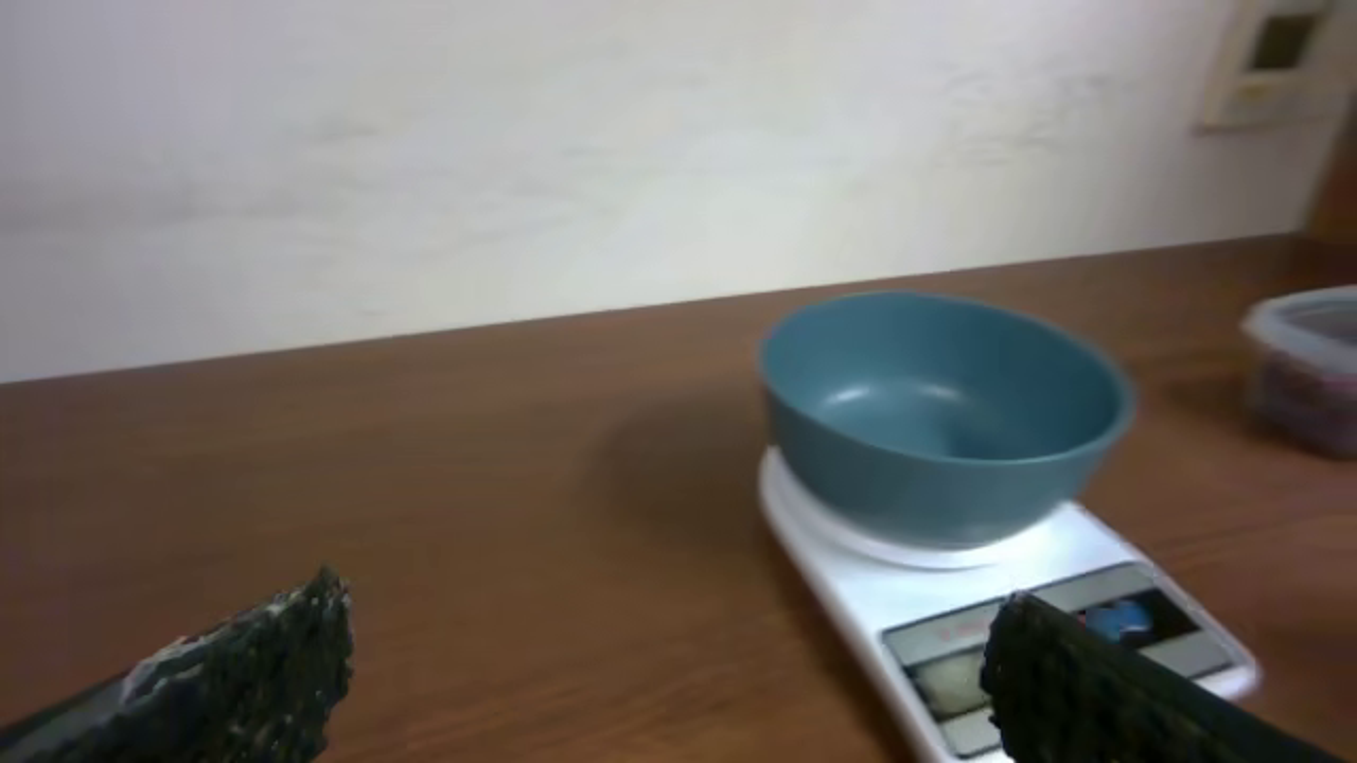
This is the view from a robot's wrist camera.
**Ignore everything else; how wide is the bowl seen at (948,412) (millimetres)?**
Around 137 mm across.

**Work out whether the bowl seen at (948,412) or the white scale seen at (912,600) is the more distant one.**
The bowl is more distant.

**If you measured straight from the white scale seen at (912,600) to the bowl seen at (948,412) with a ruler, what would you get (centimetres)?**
Just about 13.5 cm.

